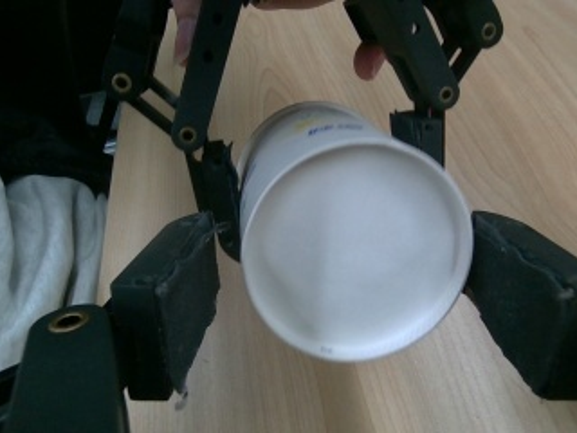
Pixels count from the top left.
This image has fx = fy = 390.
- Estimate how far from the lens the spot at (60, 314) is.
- 6.9 centimeters
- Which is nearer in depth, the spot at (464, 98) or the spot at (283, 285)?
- the spot at (283, 285)
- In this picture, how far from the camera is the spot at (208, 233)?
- 8.9 centimeters
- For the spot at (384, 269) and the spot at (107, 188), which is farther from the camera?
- the spot at (107, 188)
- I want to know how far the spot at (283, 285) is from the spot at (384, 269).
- 2.7 centimeters
